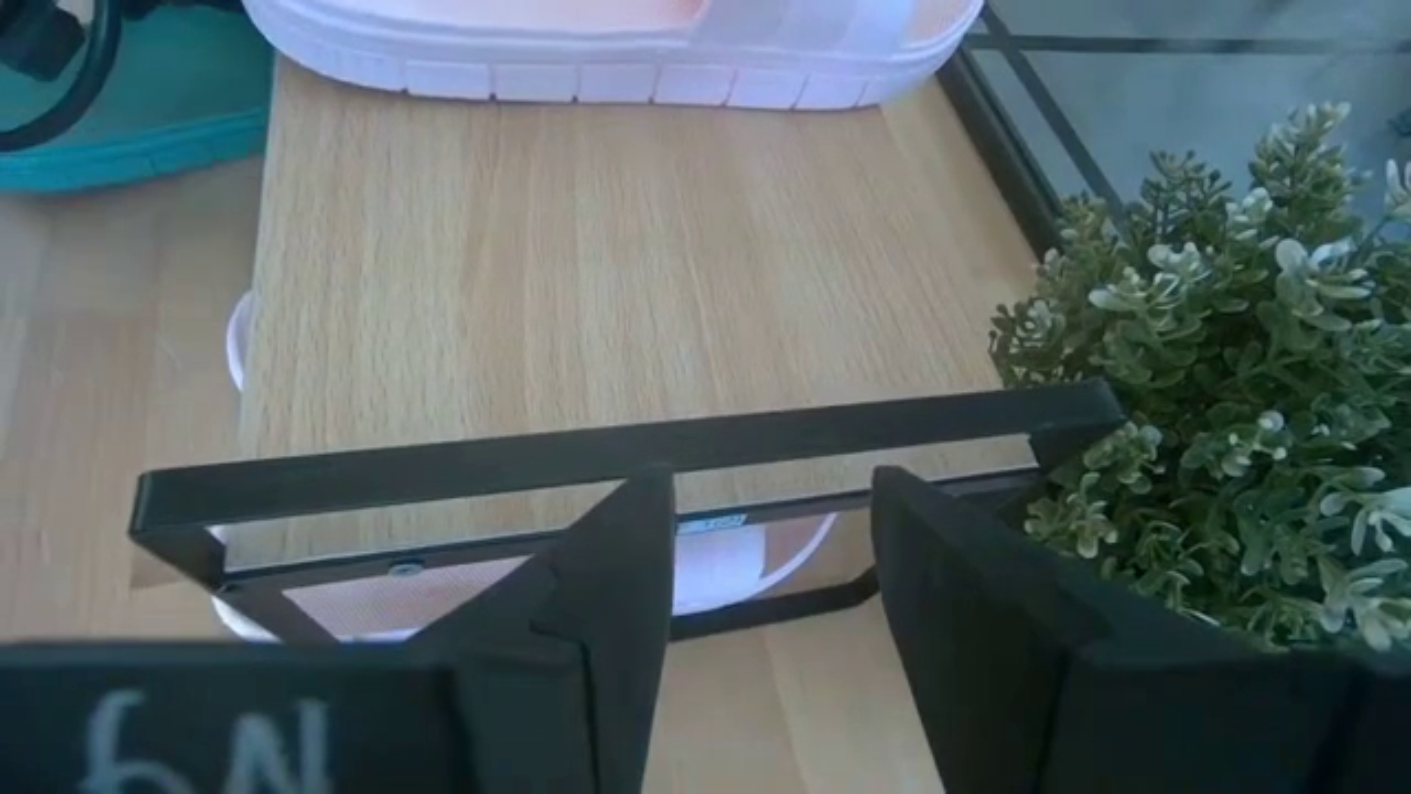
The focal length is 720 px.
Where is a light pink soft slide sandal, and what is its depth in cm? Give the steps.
Pixel: (741, 54)
Edge pixels: (285, 55), (951, 55)
Apparent size = 951 - 285 = 666 px
Actual size ~ 21.9 cm
Distance = focal length * actual size / apparent size = 720 * 21.9 / 666 = 23.7 cm
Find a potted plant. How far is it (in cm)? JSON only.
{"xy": [1222, 298], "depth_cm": 20.6}
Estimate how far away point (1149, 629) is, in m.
0.062
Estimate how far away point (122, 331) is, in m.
0.309
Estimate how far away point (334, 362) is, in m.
0.172
